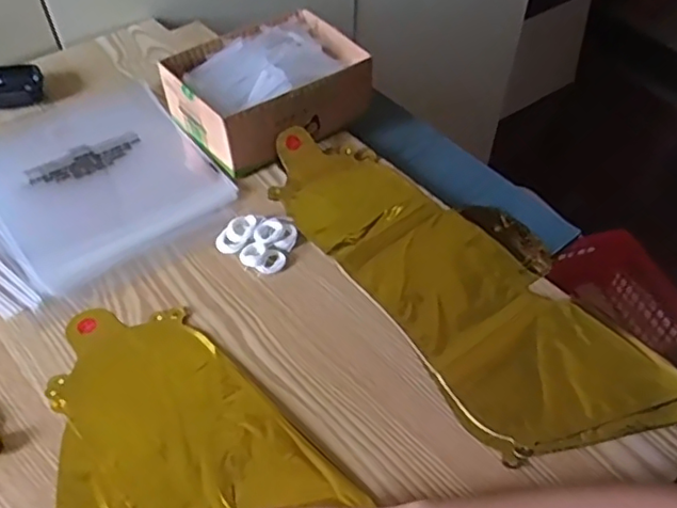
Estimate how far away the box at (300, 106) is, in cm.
64.2
